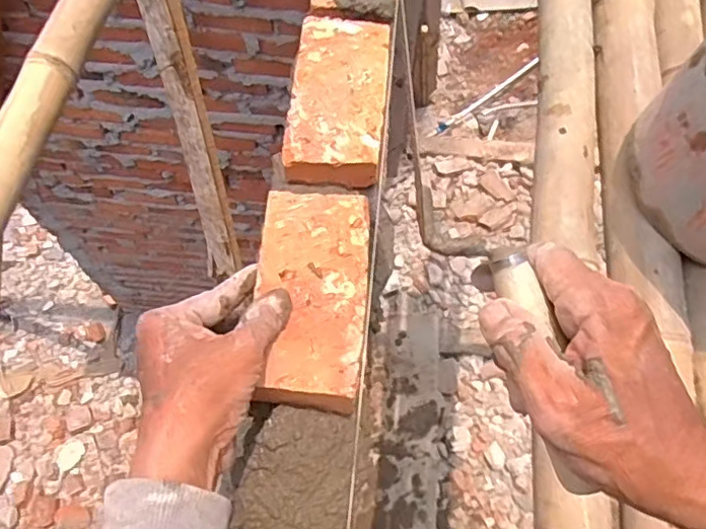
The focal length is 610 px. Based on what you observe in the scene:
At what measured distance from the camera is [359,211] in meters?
0.453

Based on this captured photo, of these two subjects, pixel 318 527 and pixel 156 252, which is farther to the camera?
pixel 156 252

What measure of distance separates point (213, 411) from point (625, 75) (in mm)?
578

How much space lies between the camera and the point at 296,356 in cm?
39.9

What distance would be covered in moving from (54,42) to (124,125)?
0.821m

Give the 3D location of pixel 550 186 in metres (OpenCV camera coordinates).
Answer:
(0.203, -0.080, 0.624)

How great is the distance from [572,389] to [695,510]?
69 mm

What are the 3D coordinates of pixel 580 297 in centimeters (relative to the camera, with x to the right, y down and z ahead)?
(10.3, 1.5, 27.5)

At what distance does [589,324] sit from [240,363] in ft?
0.618

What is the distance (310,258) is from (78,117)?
138.6cm

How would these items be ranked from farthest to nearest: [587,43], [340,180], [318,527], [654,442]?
[587,43] > [340,180] > [318,527] > [654,442]

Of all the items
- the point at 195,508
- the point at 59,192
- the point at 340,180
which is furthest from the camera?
the point at 59,192

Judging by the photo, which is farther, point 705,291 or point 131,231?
point 131,231

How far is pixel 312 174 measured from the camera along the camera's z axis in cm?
48.5

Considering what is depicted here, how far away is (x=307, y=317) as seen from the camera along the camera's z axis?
41.1cm

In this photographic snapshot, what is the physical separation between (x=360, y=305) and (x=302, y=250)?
0.197 ft

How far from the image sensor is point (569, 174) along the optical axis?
62.3 centimetres

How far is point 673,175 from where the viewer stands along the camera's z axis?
52.8 cm

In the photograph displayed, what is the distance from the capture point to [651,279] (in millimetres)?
559

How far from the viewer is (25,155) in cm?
74.2

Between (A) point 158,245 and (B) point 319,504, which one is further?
(A) point 158,245

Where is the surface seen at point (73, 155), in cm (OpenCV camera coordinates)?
(-81.0, -31.6, 175.5)

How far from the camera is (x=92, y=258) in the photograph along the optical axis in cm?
251.0
